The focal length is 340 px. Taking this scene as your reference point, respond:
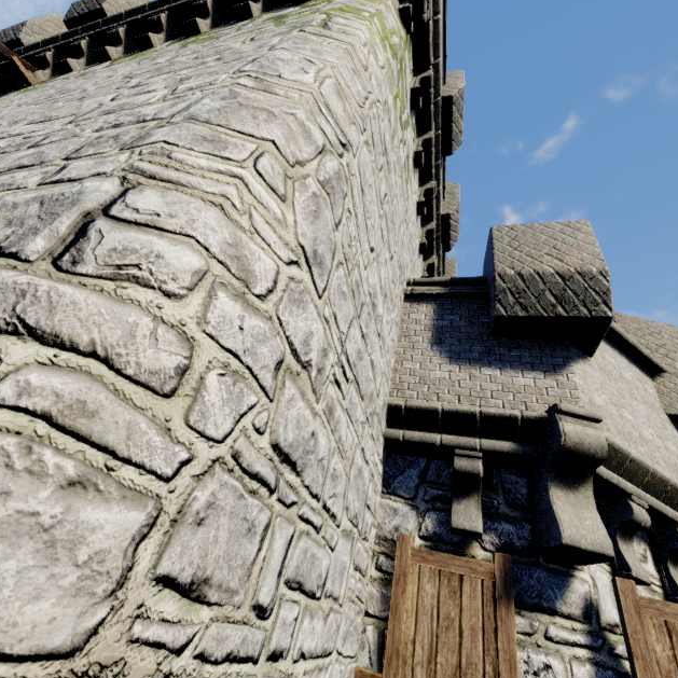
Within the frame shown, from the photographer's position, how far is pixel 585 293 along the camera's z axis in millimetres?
4429

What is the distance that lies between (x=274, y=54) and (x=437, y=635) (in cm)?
536

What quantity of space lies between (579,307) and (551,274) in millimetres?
566

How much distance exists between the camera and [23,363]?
3.08 feet

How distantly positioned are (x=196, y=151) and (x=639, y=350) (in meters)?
6.90

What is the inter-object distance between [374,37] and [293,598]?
5.17 m

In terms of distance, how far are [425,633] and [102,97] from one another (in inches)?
237

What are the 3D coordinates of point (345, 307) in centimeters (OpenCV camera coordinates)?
(5, -24, 266)

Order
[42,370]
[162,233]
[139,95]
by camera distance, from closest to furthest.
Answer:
[42,370], [162,233], [139,95]

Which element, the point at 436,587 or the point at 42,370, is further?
the point at 436,587

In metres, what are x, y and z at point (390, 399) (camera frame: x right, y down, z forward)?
(0.69, 0.80, 4.59)

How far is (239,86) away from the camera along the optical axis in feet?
7.33

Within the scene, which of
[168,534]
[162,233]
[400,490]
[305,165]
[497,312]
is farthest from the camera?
[497,312]

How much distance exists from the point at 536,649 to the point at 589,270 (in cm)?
424

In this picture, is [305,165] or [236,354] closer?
[236,354]

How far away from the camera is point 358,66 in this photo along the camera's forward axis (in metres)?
3.20

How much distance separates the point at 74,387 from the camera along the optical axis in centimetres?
93

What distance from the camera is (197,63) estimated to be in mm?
3368

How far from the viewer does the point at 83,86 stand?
14.2 ft

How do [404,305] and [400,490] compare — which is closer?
[400,490]

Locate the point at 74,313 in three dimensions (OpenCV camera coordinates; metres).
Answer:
(-0.81, -0.08, 1.06)

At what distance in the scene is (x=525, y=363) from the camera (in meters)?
4.59

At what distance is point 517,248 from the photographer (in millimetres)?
5070
